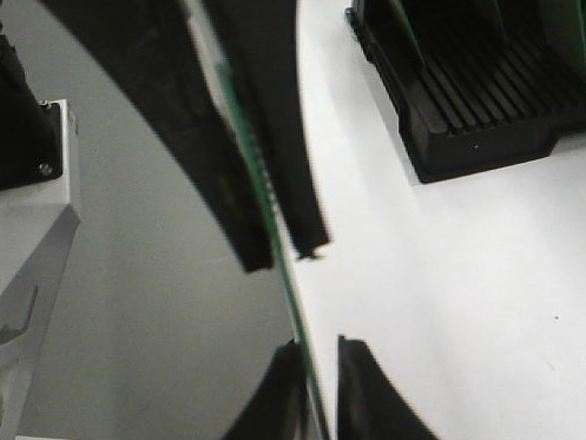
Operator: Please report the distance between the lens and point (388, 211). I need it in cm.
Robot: 38.6
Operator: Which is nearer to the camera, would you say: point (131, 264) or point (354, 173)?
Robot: point (354, 173)
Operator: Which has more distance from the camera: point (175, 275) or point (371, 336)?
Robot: point (175, 275)
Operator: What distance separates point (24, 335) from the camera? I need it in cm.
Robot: 39.8
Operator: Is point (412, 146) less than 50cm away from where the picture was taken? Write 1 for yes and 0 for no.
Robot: 1
